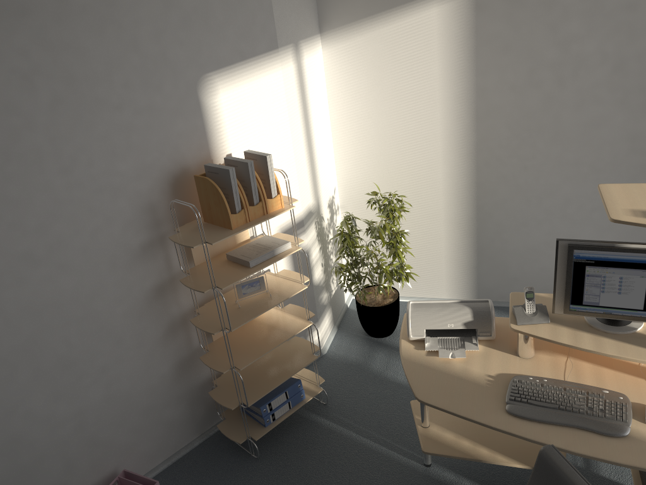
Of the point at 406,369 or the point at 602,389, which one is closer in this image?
the point at 602,389

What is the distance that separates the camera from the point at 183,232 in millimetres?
2869

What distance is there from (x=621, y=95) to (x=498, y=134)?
77cm

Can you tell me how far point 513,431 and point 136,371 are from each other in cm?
194

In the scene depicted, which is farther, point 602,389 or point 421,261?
point 421,261

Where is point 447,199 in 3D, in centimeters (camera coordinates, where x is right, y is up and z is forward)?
(93, 32, 418)

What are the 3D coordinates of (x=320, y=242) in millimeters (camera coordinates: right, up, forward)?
(-20, 2, 4023)

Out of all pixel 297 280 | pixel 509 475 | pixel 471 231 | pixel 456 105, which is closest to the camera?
pixel 509 475

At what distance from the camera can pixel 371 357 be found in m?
4.00

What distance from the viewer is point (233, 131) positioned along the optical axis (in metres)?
3.15

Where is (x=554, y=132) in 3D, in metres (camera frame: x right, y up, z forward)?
(1.56, 0.73, 3.75)

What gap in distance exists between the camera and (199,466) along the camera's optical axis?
3.25 metres

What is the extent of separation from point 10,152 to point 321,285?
2260mm

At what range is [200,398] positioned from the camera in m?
3.39

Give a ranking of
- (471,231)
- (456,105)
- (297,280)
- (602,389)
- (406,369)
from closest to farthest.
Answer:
(602,389), (406,369), (297,280), (456,105), (471,231)

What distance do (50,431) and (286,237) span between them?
1.57m

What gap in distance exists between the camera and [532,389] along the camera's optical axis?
240 centimetres

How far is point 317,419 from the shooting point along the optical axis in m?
3.49

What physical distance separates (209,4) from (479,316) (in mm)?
2093

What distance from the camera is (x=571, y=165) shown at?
3810 millimetres

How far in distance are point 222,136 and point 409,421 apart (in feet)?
6.59

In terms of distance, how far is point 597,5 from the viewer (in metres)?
3.38

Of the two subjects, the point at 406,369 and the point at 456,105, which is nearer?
the point at 406,369
